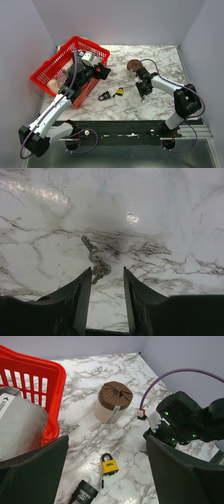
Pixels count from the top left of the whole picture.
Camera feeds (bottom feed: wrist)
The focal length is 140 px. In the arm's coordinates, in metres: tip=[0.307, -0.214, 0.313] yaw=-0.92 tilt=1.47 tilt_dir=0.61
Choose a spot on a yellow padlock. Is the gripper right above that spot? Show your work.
Yellow padlock: pixel (109, 466)
Spot straight below the gripper: (76, 483)
Offset right in the picture ≈ 0.090 m
Offset up in the picture ≈ 0.050 m
Picture right, in the arm's axes = (cos(yaw), sin(yaw)) = (cos(-0.92), sin(-0.92)) = (0.606, -0.796)
Picture up, in the arm's axes = (-sin(yaw), cos(yaw)) = (0.796, 0.606)
Move = offset right · picture right + offset up · picture up = 0.090 · (0.606, -0.796) + 0.050 · (0.796, 0.606) = (0.094, -0.041) m
Target = tip + move = (0.307, -0.214) + (0.094, -0.041) = (0.401, -0.255) m
Length of the move = √(0.094² + (-0.041)²) = 0.103 m
Lined up (within 0.02 m)? 0.103 ≥ 0.02, so no
